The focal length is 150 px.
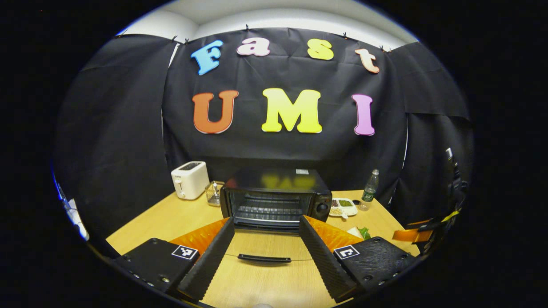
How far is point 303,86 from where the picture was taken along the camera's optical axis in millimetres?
713

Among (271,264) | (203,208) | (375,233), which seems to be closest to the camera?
(271,264)

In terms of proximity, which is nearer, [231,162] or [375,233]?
[375,233]

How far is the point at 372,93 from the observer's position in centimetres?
64.2

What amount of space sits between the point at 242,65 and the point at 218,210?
886 mm

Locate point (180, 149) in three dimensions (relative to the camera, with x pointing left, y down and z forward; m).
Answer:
(0.601, -0.039, 0.770)

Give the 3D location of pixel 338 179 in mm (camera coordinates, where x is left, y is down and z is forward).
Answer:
(-384, 166, 763)

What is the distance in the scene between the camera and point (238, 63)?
2.219 ft

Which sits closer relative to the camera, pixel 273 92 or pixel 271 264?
pixel 271 264

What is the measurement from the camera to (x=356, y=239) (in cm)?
7.8

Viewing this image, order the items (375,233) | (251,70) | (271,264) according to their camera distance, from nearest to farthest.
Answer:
1. (271,264)
2. (375,233)
3. (251,70)

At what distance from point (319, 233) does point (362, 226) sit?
18.46 inches

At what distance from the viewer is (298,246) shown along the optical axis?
13.20 inches

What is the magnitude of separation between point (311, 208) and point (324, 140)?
47.7cm

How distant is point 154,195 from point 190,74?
0.940 m

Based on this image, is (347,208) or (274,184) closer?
(274,184)

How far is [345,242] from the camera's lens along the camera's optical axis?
0.078m

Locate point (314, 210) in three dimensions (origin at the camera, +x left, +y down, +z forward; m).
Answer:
(-0.114, 0.175, 0.355)

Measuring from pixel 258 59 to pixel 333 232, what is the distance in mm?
935

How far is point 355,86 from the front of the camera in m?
0.670

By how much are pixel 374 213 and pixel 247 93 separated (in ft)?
3.047

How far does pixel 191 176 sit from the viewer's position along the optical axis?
53.0 cm

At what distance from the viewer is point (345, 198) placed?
0.578 meters
